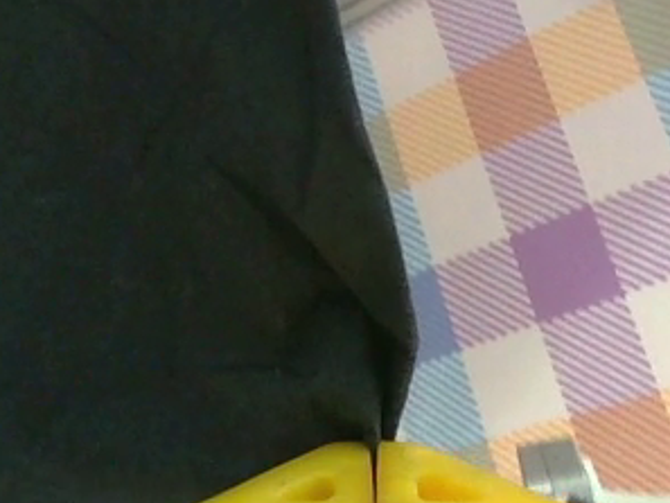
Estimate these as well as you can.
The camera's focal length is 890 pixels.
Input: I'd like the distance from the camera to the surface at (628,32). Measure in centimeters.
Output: 79.7 cm.
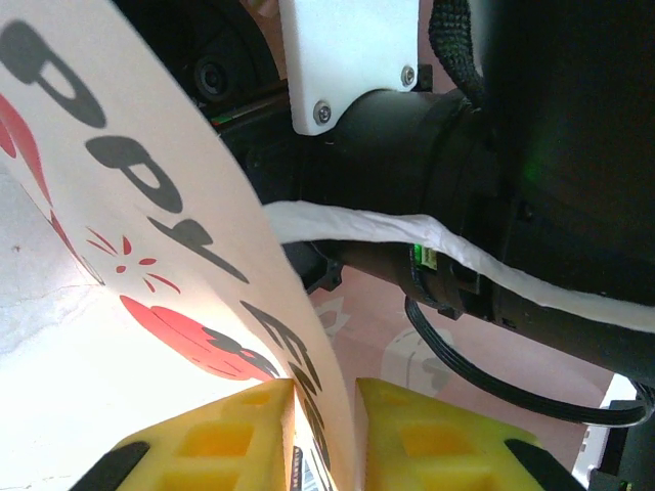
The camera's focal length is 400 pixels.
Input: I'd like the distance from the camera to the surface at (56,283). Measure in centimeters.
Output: 25.1 cm.
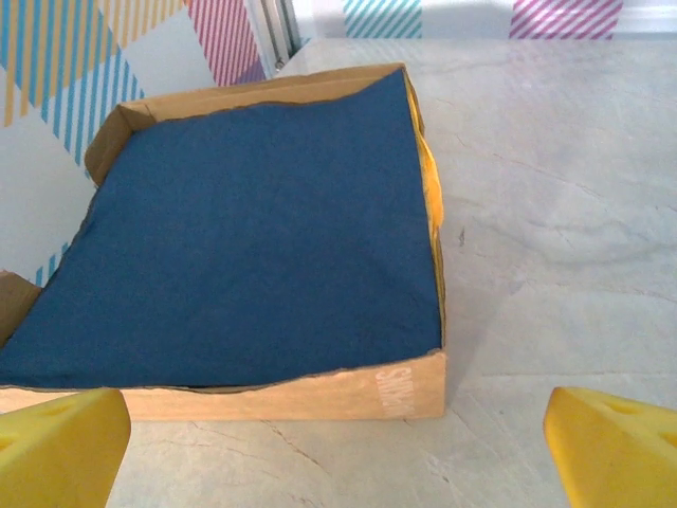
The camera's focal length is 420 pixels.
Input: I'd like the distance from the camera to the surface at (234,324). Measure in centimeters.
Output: 17.6 cm.
